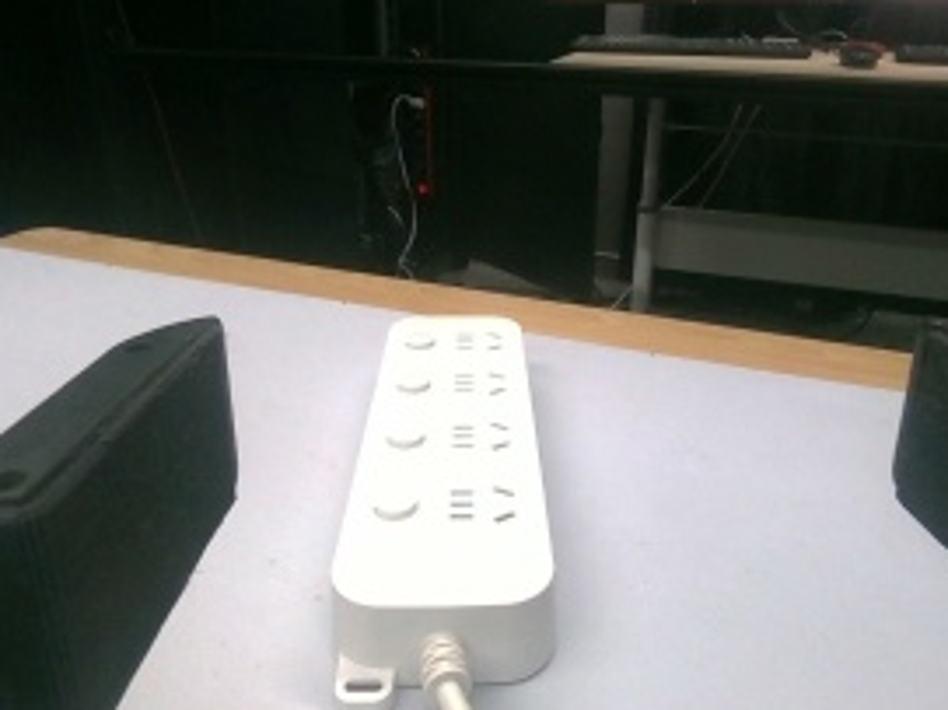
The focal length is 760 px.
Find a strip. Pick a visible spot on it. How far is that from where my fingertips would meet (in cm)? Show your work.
Where the fingertips would meet: pixel (538, 344), depth ≈ 11.2 cm
Strip: pixel (446, 487), depth ≈ 26.7 cm
Ahead = object depth - fingertip depth = 26.7 - 11.2 = 15.5 cm
Right of the fingertips ≈ -2.0 cm
Down from the fingertips ≈ 5.9 cm
Total distance = √(ahead² + right² + down²) = √(15.5² + (-2.0)² + 5.9²) = 16.7 cm
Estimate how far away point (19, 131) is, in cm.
143.0
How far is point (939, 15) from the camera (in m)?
1.54
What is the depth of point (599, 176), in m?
2.17
